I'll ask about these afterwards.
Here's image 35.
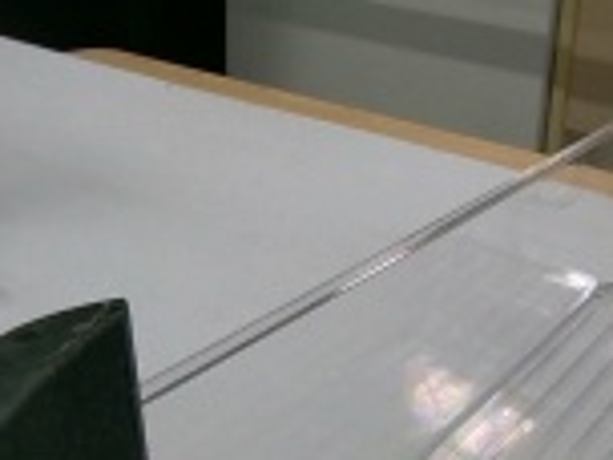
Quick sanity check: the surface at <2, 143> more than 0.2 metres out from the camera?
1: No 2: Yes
2
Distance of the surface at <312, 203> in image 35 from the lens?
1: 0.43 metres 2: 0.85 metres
1
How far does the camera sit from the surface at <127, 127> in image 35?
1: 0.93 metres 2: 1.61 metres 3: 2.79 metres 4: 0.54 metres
4
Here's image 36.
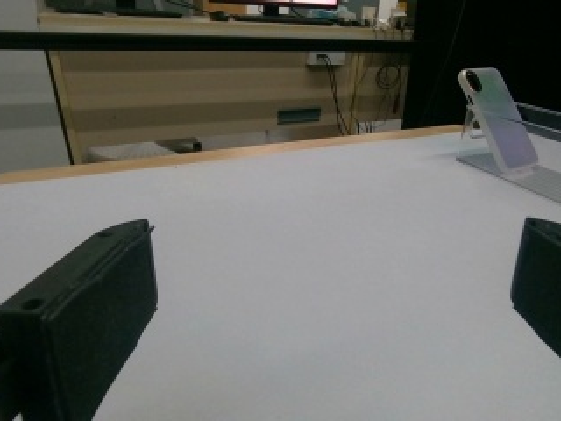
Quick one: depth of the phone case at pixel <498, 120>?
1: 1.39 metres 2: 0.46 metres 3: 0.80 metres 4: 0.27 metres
2
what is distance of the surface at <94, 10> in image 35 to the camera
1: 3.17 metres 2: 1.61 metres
2
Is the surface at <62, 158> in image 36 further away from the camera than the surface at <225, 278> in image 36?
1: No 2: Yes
2
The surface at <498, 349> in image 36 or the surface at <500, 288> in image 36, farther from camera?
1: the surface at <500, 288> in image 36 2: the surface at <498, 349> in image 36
1
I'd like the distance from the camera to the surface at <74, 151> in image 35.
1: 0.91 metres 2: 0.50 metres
2
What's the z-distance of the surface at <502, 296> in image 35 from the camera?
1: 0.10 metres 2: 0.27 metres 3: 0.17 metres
2
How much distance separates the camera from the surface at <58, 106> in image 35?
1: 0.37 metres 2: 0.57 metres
2
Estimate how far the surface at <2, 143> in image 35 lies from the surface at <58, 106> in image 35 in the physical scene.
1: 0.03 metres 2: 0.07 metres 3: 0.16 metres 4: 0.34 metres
2
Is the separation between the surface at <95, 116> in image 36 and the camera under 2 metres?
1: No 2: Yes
2
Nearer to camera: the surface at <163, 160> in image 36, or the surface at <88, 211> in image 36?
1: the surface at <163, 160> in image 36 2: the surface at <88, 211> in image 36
2
